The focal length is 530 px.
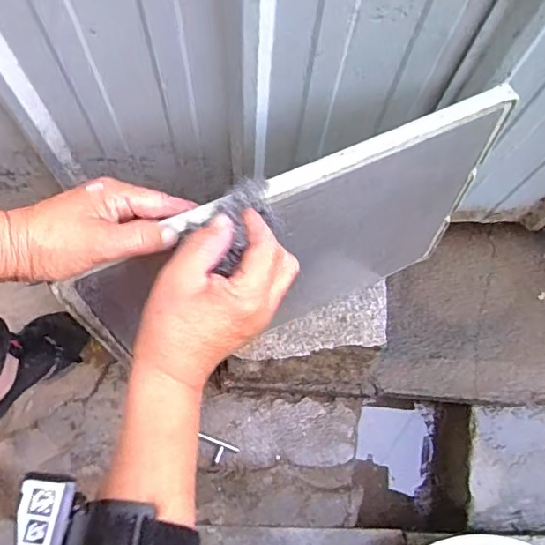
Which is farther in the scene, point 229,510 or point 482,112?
point 229,510

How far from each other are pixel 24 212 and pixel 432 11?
34.1 centimetres

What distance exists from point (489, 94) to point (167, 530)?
41.0 centimetres

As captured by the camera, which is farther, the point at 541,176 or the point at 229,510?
the point at 229,510

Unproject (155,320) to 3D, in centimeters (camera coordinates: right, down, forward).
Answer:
(-7.7, 3.2, 34.9)

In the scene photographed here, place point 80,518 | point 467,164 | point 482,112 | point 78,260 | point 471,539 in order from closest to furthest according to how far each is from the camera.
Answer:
point 80,518 < point 78,260 < point 482,112 < point 467,164 < point 471,539

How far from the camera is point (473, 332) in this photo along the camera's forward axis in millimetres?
834

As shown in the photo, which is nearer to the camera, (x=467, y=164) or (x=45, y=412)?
(x=467, y=164)

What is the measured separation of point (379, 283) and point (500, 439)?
360mm

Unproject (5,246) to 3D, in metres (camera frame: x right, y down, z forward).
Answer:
(-0.174, -0.017, 0.344)

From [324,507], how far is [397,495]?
22.1 centimetres

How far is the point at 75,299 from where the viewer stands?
1.342ft

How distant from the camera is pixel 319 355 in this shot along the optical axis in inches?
27.90

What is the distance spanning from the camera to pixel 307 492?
782 millimetres

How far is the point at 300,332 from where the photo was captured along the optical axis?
684mm

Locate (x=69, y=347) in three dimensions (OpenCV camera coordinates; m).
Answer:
(-0.297, 0.110, 0.772)

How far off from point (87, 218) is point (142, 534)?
0.663ft

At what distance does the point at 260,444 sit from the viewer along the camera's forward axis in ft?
2.63

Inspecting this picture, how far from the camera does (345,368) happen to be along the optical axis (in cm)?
75.7

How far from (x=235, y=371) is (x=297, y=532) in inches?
10.02

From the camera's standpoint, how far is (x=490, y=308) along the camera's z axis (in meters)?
0.84

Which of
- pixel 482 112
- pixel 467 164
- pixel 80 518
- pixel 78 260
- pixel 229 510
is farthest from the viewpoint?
pixel 229 510

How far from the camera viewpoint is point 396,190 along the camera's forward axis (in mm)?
497
